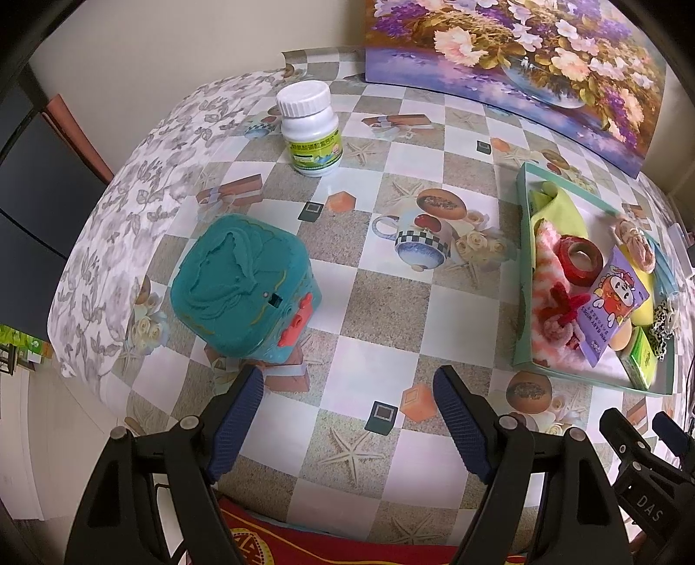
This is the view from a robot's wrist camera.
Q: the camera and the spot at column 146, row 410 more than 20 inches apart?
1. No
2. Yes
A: 1. No
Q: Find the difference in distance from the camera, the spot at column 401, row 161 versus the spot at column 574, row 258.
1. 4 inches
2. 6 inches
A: 1. 4 inches
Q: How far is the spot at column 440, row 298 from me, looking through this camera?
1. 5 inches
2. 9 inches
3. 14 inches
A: 2. 9 inches
